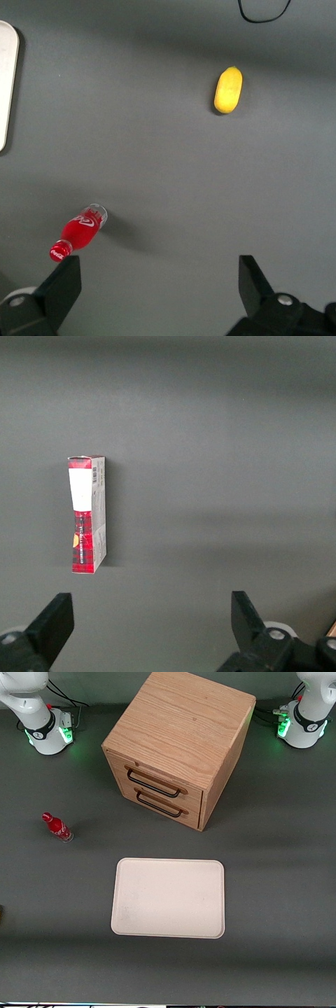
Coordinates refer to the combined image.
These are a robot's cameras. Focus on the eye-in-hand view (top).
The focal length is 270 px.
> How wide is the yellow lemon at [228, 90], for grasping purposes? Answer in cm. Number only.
5
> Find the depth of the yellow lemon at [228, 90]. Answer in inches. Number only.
20
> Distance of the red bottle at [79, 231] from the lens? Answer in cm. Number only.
46
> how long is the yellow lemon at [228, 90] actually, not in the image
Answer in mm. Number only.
93
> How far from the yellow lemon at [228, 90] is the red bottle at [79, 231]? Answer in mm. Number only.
373
